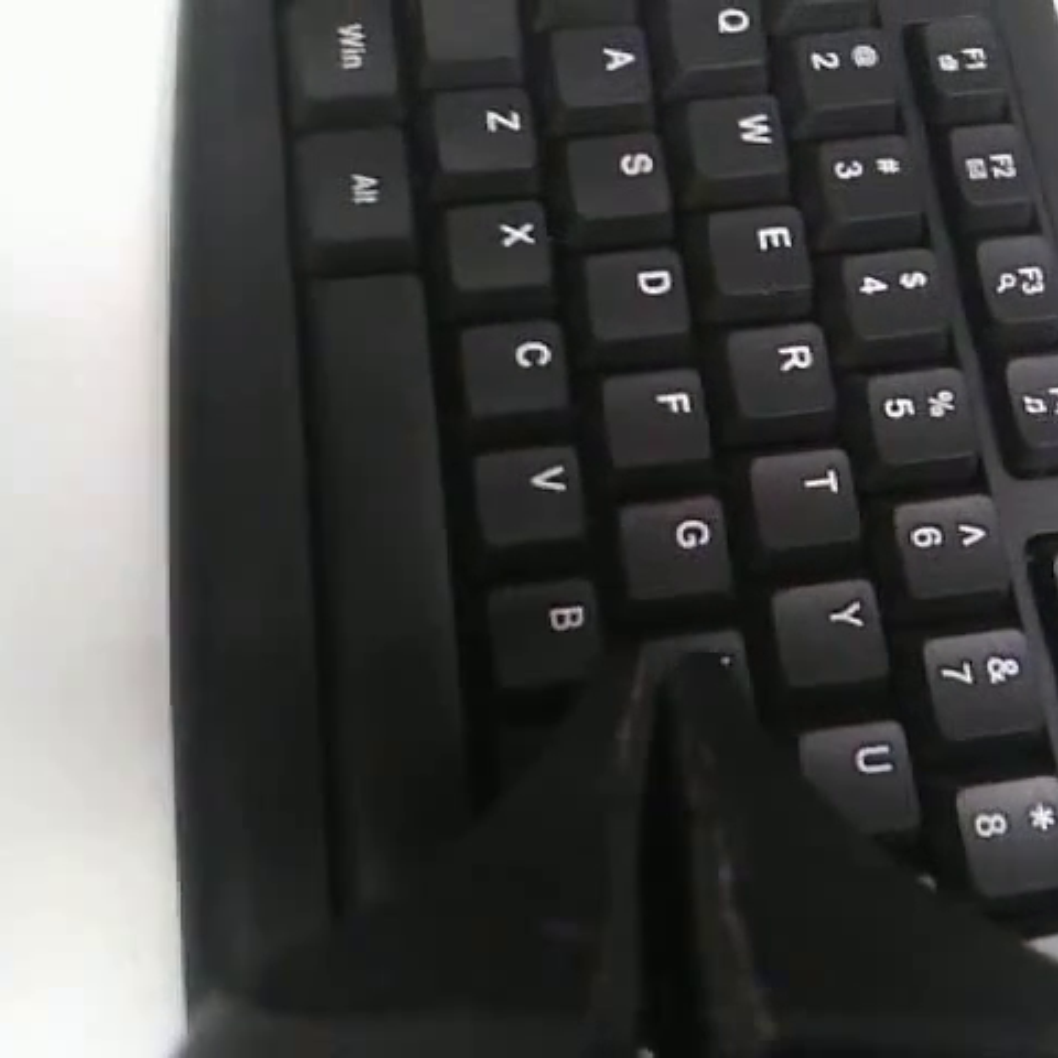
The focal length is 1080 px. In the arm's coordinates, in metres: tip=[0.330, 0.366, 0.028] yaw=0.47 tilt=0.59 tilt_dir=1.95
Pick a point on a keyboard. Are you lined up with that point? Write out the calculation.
Keyboard: at (675, 329)
Going straight down, the gripper lands at: (644, 781)
Error right in the picture ≈ 0.004 m
Error up in the picture ≈ 0.064 m
Picture right, in the arm's axes = (cos(yaw), sin(yaw)) = (cos(0.47), sin(0.47)) = (0.892, 0.453)
Picture up, in the arm's axes = (-sin(yaw), cos(yaw)) = (-0.453, 0.892)
Move = error right · picture right + error up · picture up = 0.004 · (0.892, 0.453) + 0.064 · (-0.453, 0.892) = (-0.025, 0.059) m
New position = tip + move = (0.330, 0.366) + (-0.025, 0.059) = (0.305, 0.425) m
Distance to move = √((-0.025)² + 0.059²) = 0.064 m
Lined up (within 0.02 m)? 0.064 ≥ 0.02, so no
